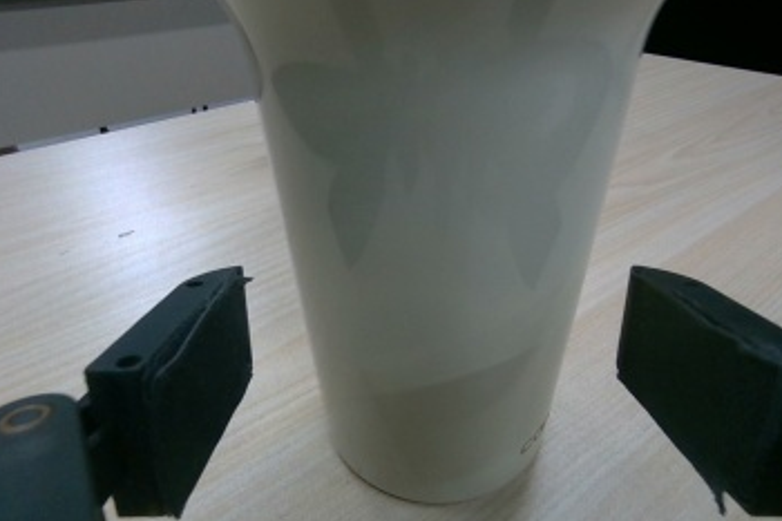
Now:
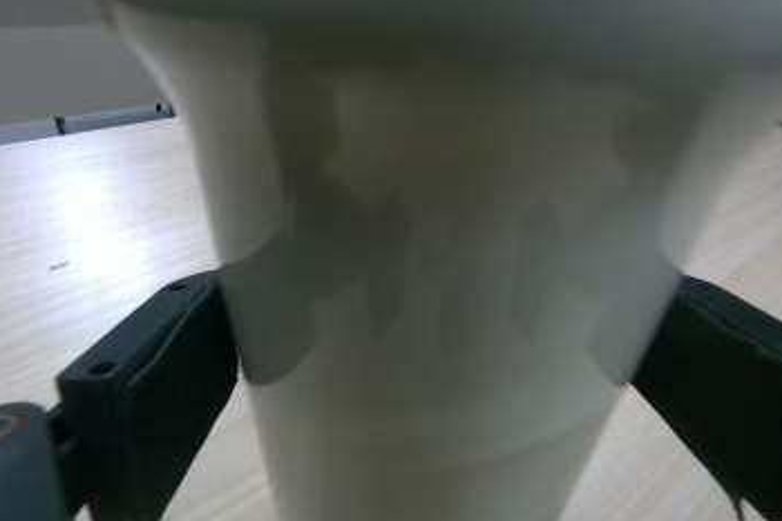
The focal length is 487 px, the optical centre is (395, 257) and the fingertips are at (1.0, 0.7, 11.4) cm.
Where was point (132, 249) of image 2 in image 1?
[187, 218]
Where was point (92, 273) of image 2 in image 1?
[156, 238]
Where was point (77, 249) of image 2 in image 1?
[140, 220]
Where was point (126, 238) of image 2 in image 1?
[180, 209]
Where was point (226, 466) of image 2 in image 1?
[281, 375]
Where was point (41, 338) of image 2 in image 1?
[116, 290]
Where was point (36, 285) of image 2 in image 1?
[108, 249]
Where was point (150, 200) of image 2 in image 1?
[199, 178]
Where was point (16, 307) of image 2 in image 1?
[97, 266]
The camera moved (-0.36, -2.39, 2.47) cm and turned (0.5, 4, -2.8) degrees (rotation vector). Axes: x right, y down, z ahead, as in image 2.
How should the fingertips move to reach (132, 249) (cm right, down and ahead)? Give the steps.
In image 1: (187, 218)
Lens distortion: small
With the camera's turn undone = (187, 218) rotated by (-0.5, -4, 2.8) degrees = (148, 210)
Disparity in y = 210 - 249 = -39 px
Pixels from centre = 210 - 257 = -47 px
Depth = (focal length · move down - pixels from centre · move ahead) / disparity = (487 · (-2.39) - (-47) · 2.47) / (-39) = (-1163.93 - (-116.09)) / (-39) = -1047.84 / (-39) = 26.9 cm
Right of the camera = (x - centre x) · depth / focal length = (132 - 395) · 26.9 / 487 = -14.5 cm
Down from the camera = (y - centre y) · depth / focal length = (249 - 257) · 26.9 / 487 = -0.4 cm
From the fingertips = (right, down, depth) - fingertips = (-14.5, -0.4, 26.9) - (1.0, 0.7, 11.4) = (-15.5, -1.1, 15.5) cm
Would the fingertips close on that exact spot? no
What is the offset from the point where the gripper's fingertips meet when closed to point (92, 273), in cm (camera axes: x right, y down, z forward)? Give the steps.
In image 1: (156, 238)
Lens distortion: small
With the camera's turn undone = (156, 238) rotated by (-0.5, -4, 2.8) degrees = (114, 229)
Disparity in y = 229 - 273 = -44 px
Pixels from centre = 229 - 257 = -28 px
Depth = (focal length · move down - pixels from centre · move ahead) / disparity = (487 · (-2.39) - (-28) · 2.47) / (-44) = (-1163.93 - (-69.16)) / (-44) = -1094.77 / (-44) = 24.9 cm
Right of the camera ≈ -15.7 cm
Down from the camera ≈ 0.8 cm
From the fingertips = (right, down, depth) - fingertips = (-15.7, 0.8, 24.9) - (1.0, 0.7, 11.4) = (-16.7, 0.1, 13.5) cm
Would the fingertips close on that exact spot? no
